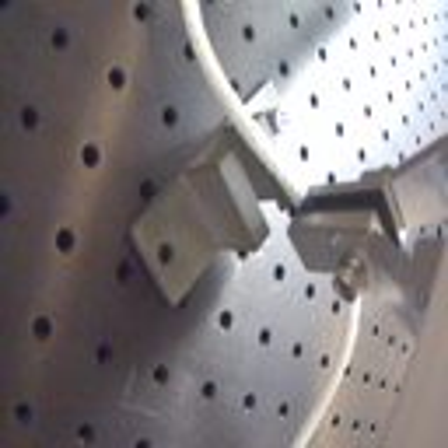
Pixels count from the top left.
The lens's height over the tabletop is 13.0cm.
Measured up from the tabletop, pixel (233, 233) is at 1.8cm.
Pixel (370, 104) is 0.0cm above the tabletop.
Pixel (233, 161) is 2.8cm above the tabletop.
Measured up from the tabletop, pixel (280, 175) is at 3.6cm.
